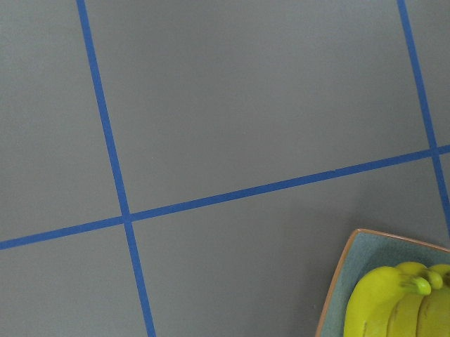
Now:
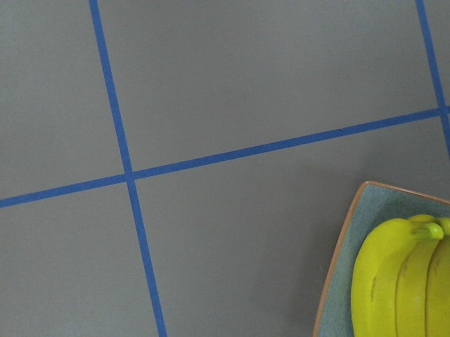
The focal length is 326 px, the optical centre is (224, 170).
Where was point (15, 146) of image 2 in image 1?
[14, 189]
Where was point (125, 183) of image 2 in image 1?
[122, 225]
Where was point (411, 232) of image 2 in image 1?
[400, 285]
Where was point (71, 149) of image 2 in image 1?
[69, 192]
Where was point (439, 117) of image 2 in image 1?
[430, 158]
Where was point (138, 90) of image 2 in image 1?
[135, 134]
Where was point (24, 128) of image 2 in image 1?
[23, 172]
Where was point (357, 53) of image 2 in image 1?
[349, 95]
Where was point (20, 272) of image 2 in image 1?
[20, 312]
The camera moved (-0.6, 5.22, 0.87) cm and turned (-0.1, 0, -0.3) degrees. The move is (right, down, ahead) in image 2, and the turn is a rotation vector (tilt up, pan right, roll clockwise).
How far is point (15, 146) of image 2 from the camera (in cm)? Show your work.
Match in image 1: (14, 189)
Lens distortion: small
With the camera's turn undone = (14, 189) rotated by (0.1, 0, 0.3) degrees = (14, 187)
Disparity in y = 187 − 146 = 41 px
Pixels from centre = 187 − 170 = 17 px
Depth = (focal length × move down − pixels from centre × move ahead) / disparity = (326 × 5.22 − 17 × 0.87) / 41 = (1701.72 − 14.79) / 41 = 1686.93 / 41 = 41.1 cm
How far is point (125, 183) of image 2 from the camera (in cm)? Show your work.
Match in image 1: (122, 225)
Lens distortion: small
With the camera's turn undone = (122, 225) rotated by (0.1, 0, 0.3) degrees = (122, 224)
Disparity in y = 224 − 183 = 41 px
Pixels from centre = 224 − 170 = 54 px
Depth = (focal length × move down − pixels from centre × move ahead) / disparity = (326 × 5.22 − 54 × 0.87) / 41 = (1701.72 − 46.98) / 41 = 1654.74 / 41 = 40.4 cm
